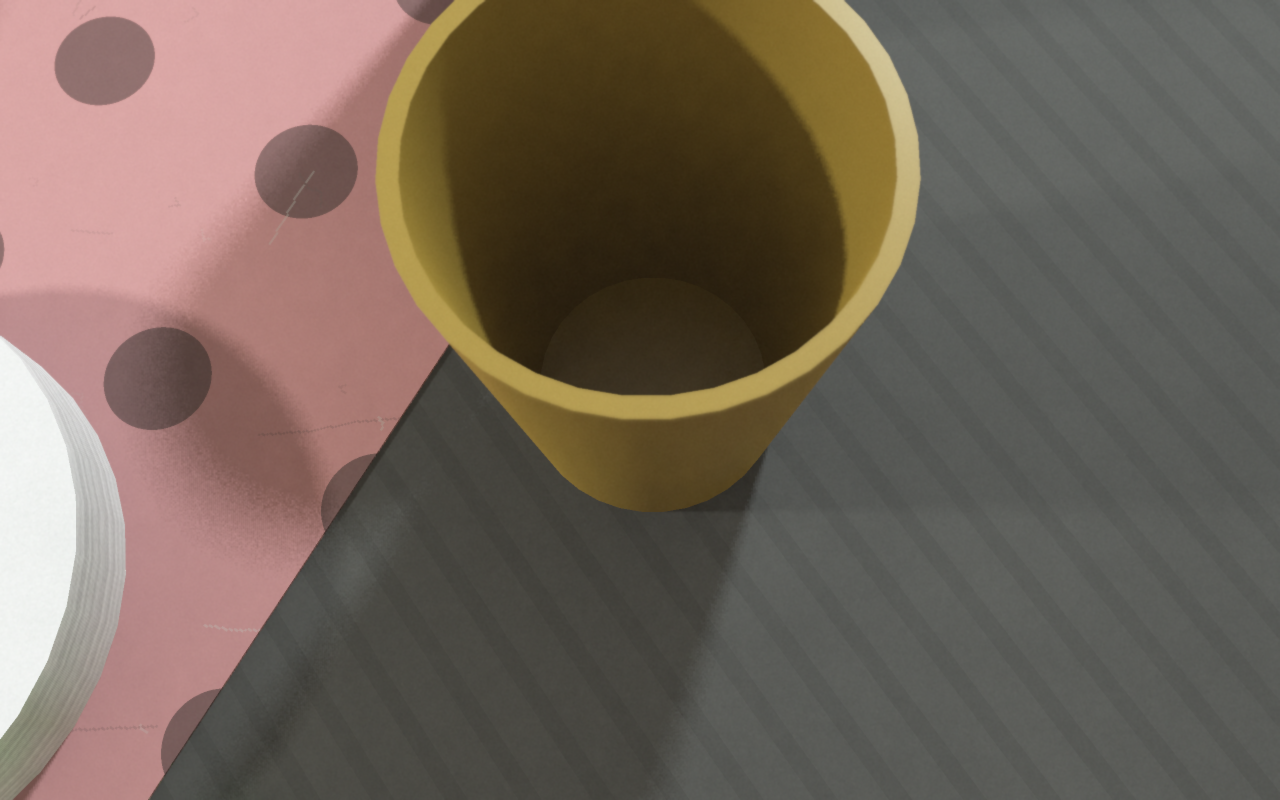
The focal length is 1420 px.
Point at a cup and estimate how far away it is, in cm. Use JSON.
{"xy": [648, 220], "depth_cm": 26.4}
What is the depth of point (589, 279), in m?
0.277
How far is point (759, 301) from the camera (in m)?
0.268
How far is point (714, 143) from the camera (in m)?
0.237
